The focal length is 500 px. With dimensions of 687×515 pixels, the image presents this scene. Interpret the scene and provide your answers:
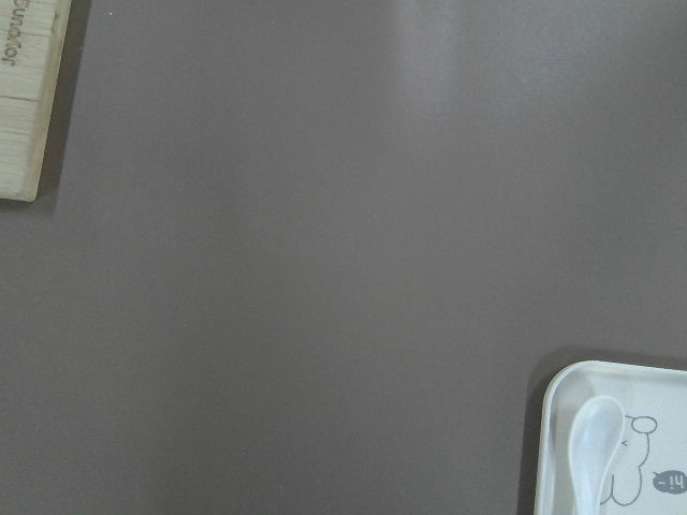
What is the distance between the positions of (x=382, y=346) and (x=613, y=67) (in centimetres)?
27.2

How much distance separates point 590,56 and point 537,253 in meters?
0.157

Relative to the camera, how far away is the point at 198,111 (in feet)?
1.143

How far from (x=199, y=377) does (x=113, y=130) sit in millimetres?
179

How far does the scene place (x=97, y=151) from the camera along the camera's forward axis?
341 millimetres

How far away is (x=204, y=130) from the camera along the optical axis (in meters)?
0.347

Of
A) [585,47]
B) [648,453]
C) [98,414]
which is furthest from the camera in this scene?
[585,47]

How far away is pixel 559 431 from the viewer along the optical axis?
34.0 centimetres

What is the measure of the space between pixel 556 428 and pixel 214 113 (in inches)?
12.66

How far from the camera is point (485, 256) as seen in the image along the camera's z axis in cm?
35.5

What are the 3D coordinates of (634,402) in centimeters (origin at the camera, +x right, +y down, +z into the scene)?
(20.6, 10.1, 35.3)

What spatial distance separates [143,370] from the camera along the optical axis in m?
0.331

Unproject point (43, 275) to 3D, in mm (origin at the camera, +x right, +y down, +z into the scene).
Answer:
(-200, 10, 331)

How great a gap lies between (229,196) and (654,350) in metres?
0.322

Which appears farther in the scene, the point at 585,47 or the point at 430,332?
the point at 585,47

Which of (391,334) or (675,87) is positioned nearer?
(391,334)

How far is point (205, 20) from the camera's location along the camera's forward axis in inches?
13.95

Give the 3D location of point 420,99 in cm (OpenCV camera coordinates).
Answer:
(5.5, -11.7, 36.1)

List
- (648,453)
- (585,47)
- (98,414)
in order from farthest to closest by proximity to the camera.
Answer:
1. (585,47)
2. (648,453)
3. (98,414)

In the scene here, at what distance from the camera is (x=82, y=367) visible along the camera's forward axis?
1.077 feet

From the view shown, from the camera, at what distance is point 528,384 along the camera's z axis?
13.79 inches

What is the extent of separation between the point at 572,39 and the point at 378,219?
20.3 centimetres

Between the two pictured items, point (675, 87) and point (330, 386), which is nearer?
point (330, 386)
